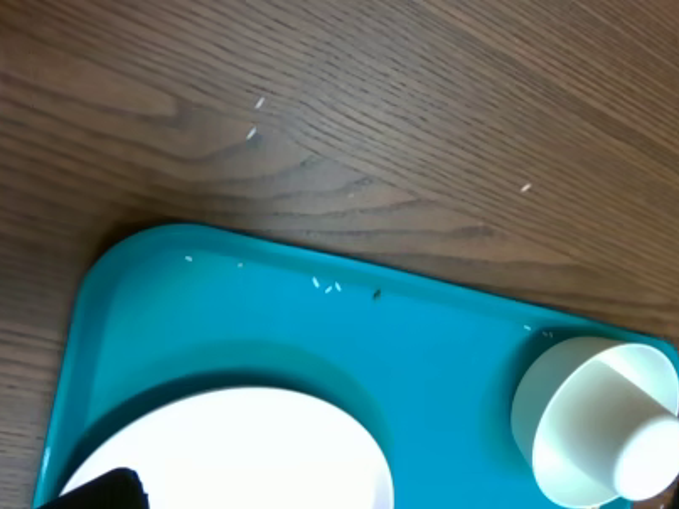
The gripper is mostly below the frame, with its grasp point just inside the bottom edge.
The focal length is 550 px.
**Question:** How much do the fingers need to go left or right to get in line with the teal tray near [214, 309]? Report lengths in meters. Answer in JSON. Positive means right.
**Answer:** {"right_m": -0.099}

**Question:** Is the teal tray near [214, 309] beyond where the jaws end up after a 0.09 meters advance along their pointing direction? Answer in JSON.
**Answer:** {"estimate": true}

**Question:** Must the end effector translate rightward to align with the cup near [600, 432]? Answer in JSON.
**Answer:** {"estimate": true}

